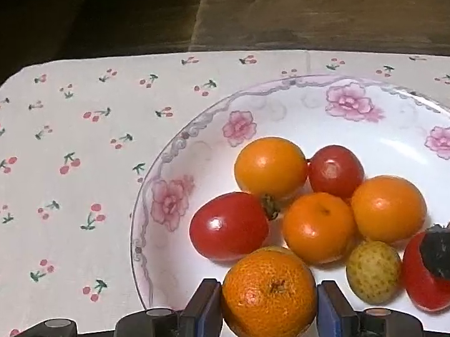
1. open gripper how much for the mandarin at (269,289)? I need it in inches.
1.3 inches
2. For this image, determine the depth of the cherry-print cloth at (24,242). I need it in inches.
9.2 inches
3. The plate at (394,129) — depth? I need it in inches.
10.0 inches
